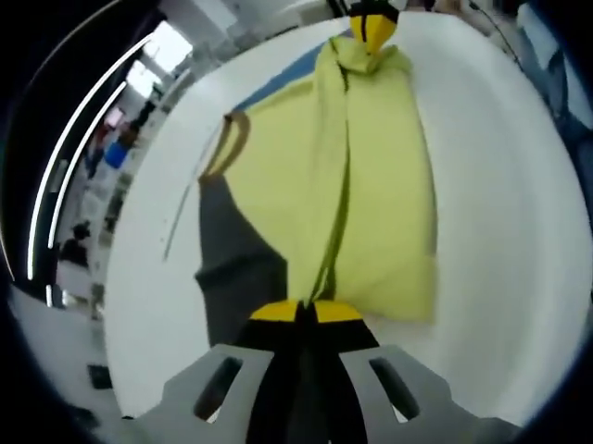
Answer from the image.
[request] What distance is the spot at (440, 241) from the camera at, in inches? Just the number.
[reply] 4.4
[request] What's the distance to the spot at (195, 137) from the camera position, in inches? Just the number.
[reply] 13.7
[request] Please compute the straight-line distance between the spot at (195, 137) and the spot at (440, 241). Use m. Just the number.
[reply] 0.442
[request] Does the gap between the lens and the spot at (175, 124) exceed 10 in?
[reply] yes
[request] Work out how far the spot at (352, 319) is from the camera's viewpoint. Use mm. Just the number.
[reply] 81
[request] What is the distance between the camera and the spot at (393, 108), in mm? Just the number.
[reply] 156
